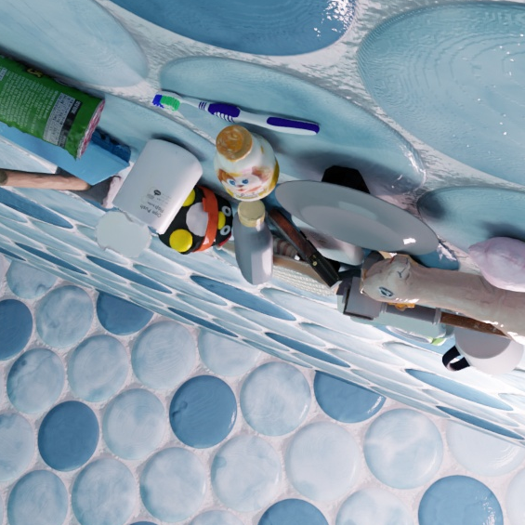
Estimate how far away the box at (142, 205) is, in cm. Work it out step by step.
Edge pixels: (181, 146), (116, 252)
Real size ≈ 15.2 cm
Apparent size = √((181 - 116)² + (252 - 146)²) = 124 px
Focal length ≈ 850 px
Distance from the camera = focal length · real size / apparent size = 850 · 15.2 / 124 = 104.2 cm
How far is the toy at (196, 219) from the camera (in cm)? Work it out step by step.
Edge pixels: (224, 197), (182, 253)
Real size ≈ 9.6 cm
Apparent size = √((224 - 182)² + (253 - 197)²) = 70 px
Distance from the camera = focal length · real size / apparent size = 850 · 9.6 / 70 = 116.6 cm
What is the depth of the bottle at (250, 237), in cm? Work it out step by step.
Edge pixels: (248, 201), (257, 285)
Real size ≈ 11.4 cm
Apparent size = √((257 - 248)² + (285 - 201)²) = 84 px
Distance from the camera = focal length · real size / apparent size = 850 · 11.4 / 84 = 115.4 cm
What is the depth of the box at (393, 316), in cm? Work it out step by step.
Edge pixels: (337, 305), (452, 328)
Real size ≈ 17.3 cm
Apparent size = √((452 - 337)² + (328 - 305)²) = 117 px
Distance from the camera = focal length · real size / apparent size = 850 · 17.3 / 117 = 125.7 cm
